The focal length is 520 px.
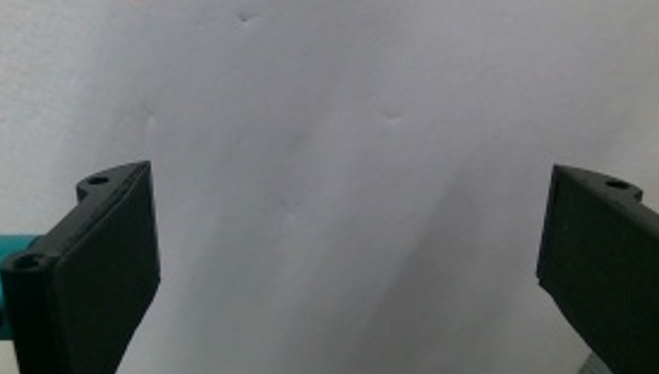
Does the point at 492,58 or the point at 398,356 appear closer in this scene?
the point at 492,58

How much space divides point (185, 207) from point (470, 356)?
87 millimetres

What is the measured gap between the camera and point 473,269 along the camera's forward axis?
0.14 m

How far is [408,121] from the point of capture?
132 millimetres

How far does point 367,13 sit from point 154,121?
6.3cm

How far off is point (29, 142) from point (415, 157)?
0.11m

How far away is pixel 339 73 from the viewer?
0.13 meters

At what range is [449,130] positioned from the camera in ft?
0.43

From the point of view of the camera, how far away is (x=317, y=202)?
139 millimetres

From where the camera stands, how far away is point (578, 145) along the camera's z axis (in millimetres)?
128

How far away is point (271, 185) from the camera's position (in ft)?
0.45

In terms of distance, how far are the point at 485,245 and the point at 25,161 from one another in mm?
130

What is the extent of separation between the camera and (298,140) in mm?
135

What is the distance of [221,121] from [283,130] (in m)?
0.02

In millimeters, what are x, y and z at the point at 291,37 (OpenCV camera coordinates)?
(-10, -38, 129)

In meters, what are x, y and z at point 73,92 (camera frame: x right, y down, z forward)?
(-0.071, -0.026, 0.138)

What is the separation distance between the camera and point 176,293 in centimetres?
14.8

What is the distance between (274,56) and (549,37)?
0.07 m

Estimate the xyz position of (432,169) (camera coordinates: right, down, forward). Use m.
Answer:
(0.026, -0.005, 0.134)

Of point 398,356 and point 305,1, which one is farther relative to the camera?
point 398,356
